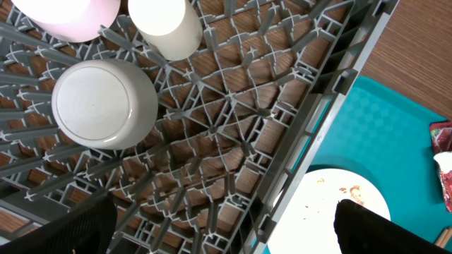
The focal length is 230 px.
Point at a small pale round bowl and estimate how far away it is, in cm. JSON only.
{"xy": [104, 95], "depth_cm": 25.0}
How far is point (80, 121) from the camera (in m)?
0.25
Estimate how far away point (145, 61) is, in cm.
33.1
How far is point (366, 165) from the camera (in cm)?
35.5
